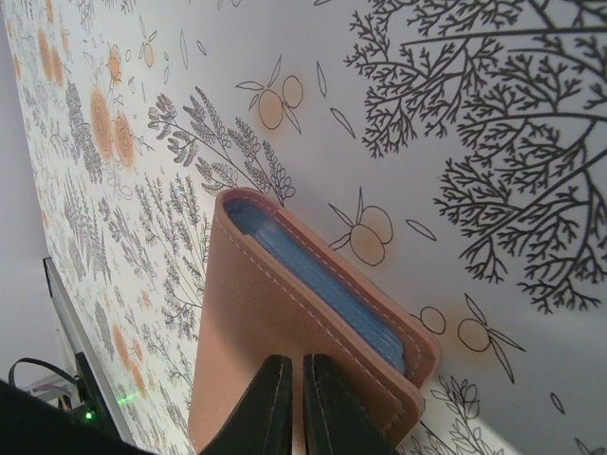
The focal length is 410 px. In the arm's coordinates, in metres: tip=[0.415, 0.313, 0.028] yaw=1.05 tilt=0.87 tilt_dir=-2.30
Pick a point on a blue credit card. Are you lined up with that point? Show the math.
Blue credit card: pixel (256, 225)
Going straight down, the gripper lands at: (358, 347)
Error right in the image ≈ -0.030 m
Error up in the image ≈ 0.029 m
Image right, in the arm's axes = (cos(yaw), sin(yaw)) = (cos(1.05), sin(1.05)) = (0.498, 0.867)
Image up, in the arm's axes = (-sin(yaw), cos(yaw)) = (-0.867, 0.498)
Move = error right × image right + error up × image up = -0.030 × (0.498, 0.867) + 0.029 × (-0.867, 0.498) = (-0.040, -0.012) m
Target = tip + move = (0.415, 0.313) + (-0.040, -0.012) = (0.375, 0.301) m
Distance to move = √((-0.040)² + (-0.012)²) = 0.042 m
Lined up (within 0.02 m)? 0.042 ≥ 0.02, so no
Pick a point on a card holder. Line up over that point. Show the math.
Card holder: pixel (292, 305)
Going straight down, the gripper lands at: (358, 347)
Error right in the image ≈ -0.005 m
Error up in the image ≈ 0.015 m
Image right, in the arm's axes = (cos(yaw), sin(yaw)) = (cos(1.05), sin(1.05)) = (0.498, 0.867)
Image up, in the arm's axes = (-sin(yaw), cos(yaw)) = (-0.867, 0.498)
Move = error right × image right + error up × image up = -0.005 × (0.498, 0.867) + 0.015 × (-0.867, 0.498) = (-0.015, 0.003) m
Target = tip + move = (0.415, 0.313) + (-0.015, 0.003) = (0.400, 0.316) m
Distance to move = √((-0.015)² + 0.003²) = 0.015 m
Lined up already (within 0.02 m)? 0.015 < 0.02, so yes
